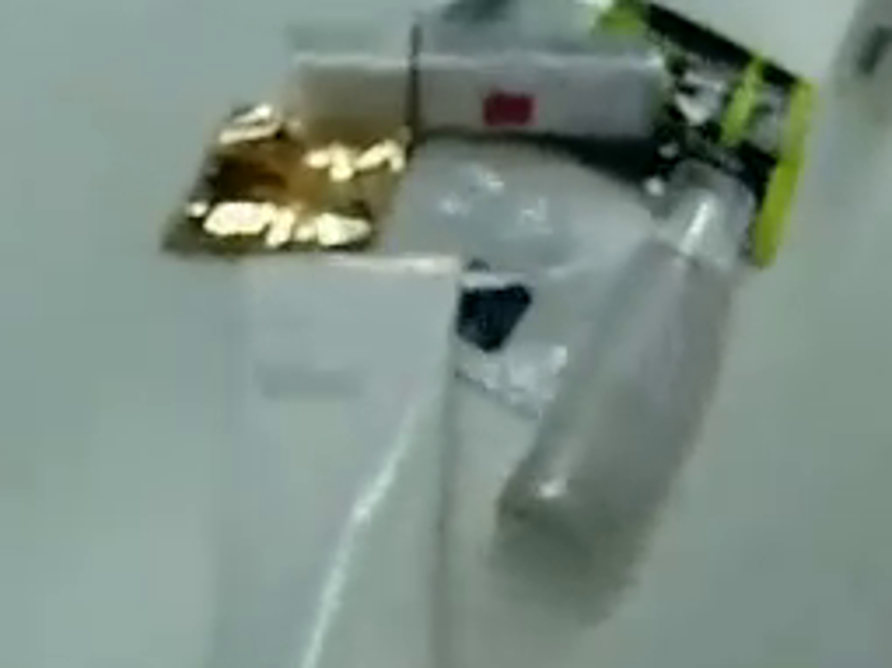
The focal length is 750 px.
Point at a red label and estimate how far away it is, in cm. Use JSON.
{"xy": [505, 106], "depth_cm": 22.4}
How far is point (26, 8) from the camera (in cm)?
28.9
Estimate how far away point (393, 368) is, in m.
0.185
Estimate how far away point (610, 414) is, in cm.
16.1
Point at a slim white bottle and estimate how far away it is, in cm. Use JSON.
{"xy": [592, 480], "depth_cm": 15.5}
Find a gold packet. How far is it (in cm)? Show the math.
Pixel: (288, 183)
Edge pixels: (197, 180), (397, 180)
Span in pixels = 397 − 197 = 200 px
Physical span ≈ 6.4 cm
Distance from the camera = focal length × physical span ÷ span in pixels = 750 × 6.4 ÷ 200 = 24.0 cm
